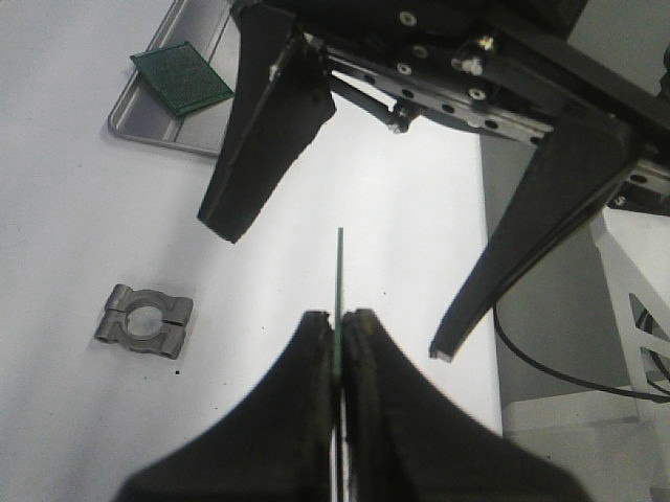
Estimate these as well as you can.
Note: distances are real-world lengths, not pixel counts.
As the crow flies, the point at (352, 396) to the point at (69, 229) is 0.34 m.
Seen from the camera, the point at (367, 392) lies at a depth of 0.09 m.
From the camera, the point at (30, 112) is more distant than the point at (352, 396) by 0.34 m.
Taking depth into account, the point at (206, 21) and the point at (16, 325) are 0.35 m apart.
